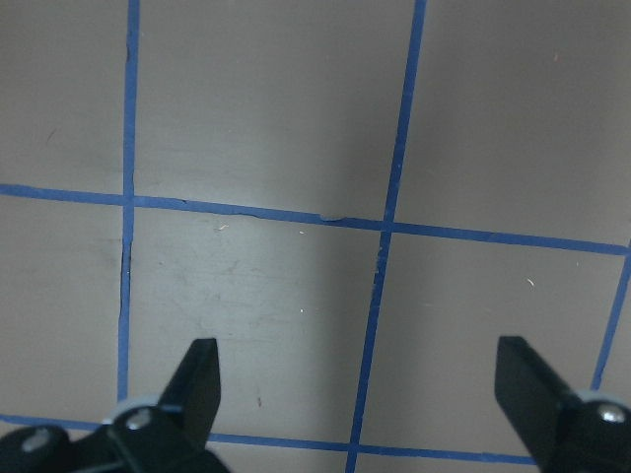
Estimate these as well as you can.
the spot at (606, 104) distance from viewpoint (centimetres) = 41.4
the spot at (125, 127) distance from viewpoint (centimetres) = 40.6
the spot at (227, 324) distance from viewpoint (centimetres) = 45.3
